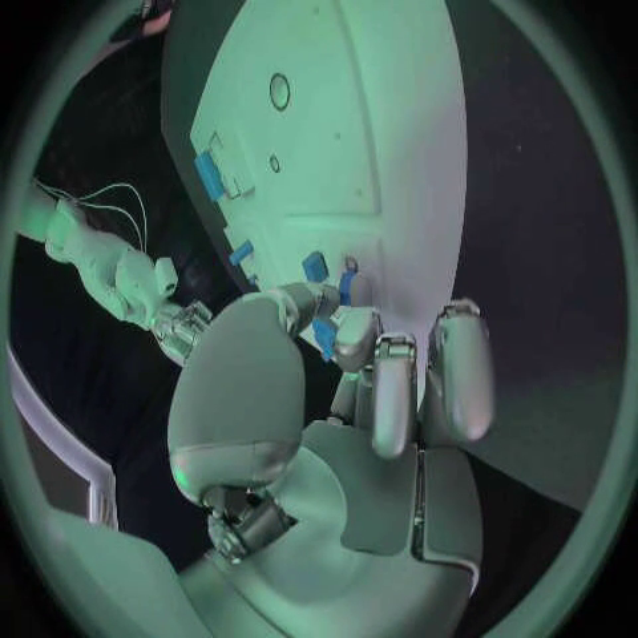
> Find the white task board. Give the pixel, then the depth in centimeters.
(387, 148), 8.1 cm
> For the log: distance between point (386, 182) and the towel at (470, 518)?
not in view
